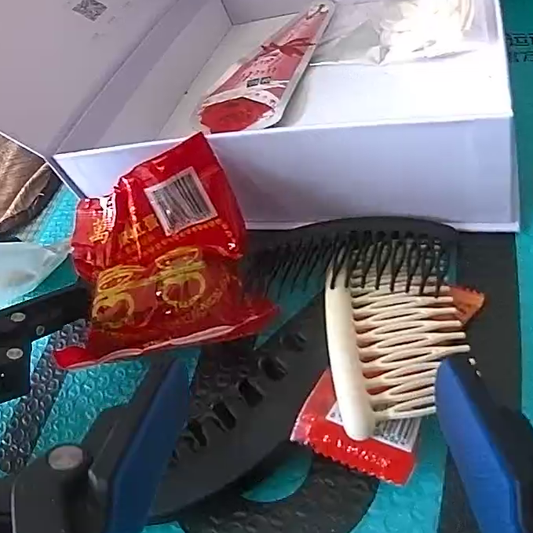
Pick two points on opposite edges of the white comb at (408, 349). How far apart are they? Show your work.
True span ≈ 4.6 cm
Endpoints: (329, 357), (466, 344)
Span in the image = √((466 − 329)² + (357 − 344)²) = 138 px
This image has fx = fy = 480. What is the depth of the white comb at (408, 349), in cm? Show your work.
Depth = focal length × true span / span in the image = 480 × 4.6 / 138 = 16.0 cm
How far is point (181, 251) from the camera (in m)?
0.194
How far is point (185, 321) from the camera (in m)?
0.180
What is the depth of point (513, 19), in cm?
28.7
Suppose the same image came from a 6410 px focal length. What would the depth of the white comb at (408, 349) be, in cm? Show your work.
Depth = focal length × true span / span in the image = 6410 × 4.6 / 138 = 213.7 cm
